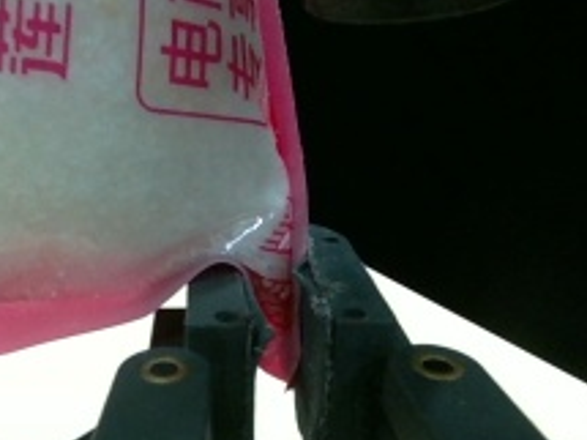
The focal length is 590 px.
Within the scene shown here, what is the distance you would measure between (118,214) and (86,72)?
0.86 inches

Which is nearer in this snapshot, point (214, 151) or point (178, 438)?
point (178, 438)

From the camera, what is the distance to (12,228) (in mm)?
94

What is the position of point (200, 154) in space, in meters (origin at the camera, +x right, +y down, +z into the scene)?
(-0.015, -0.010, 0.093)

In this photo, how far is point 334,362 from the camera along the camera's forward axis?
0.260ft

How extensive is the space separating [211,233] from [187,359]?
30mm

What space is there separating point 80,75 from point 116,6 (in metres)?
0.011

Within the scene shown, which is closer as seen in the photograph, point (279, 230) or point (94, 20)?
point (94, 20)

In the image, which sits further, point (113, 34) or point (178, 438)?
point (113, 34)

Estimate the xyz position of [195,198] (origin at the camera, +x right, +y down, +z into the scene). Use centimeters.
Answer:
(-1.6, -0.3, 9.4)

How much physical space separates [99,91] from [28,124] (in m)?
0.011

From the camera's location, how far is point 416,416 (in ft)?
0.214

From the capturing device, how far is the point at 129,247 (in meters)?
0.092

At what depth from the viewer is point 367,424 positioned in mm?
81

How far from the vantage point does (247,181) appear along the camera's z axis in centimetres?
9.9

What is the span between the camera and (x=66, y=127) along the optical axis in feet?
0.269

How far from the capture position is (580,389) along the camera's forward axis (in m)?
0.302

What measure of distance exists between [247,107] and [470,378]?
53 mm

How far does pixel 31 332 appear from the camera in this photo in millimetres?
98

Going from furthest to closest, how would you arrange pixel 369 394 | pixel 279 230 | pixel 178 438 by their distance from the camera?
pixel 279 230 > pixel 369 394 > pixel 178 438

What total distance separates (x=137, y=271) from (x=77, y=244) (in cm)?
1.1

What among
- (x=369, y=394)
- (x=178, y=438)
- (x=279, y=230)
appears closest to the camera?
(x=178, y=438)

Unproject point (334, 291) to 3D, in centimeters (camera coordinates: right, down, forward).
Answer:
(0.6, 1.0, 8.9)
